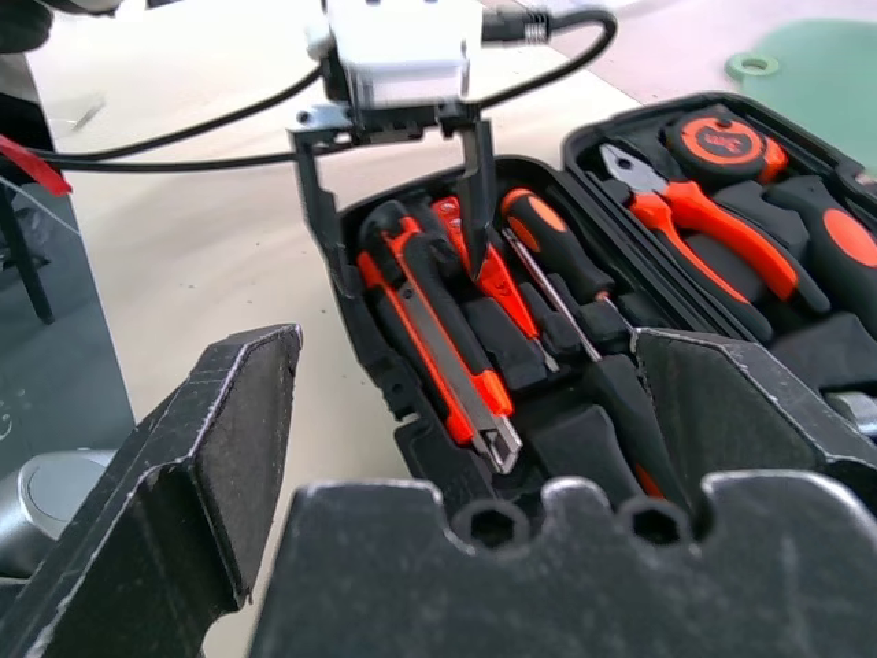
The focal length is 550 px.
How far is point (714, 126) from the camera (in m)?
0.330
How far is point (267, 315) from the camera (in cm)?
29.6
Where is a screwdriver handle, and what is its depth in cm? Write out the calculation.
Position in the image: (530, 218)
Edge pixels: (540, 260), (571, 231)
Span in pixels = √((571 - 540)² + (260 - 231)²) = 42 px
Physical span ≈ 2.2 cm
Distance from the camera = focal length × physical span / span in pixels = 550 × 2.2 / 42 = 28.8 cm
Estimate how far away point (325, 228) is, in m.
0.248
